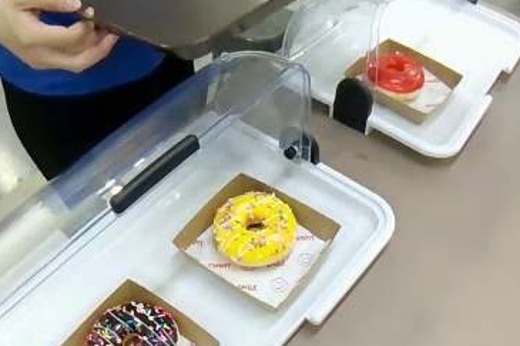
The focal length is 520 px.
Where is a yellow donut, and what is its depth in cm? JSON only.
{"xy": [255, 227], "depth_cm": 57.8}
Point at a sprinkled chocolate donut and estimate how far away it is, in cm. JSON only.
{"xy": [131, 343], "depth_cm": 49.7}
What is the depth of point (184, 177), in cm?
65.3
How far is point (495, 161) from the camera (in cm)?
62.7
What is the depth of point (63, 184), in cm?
42.9
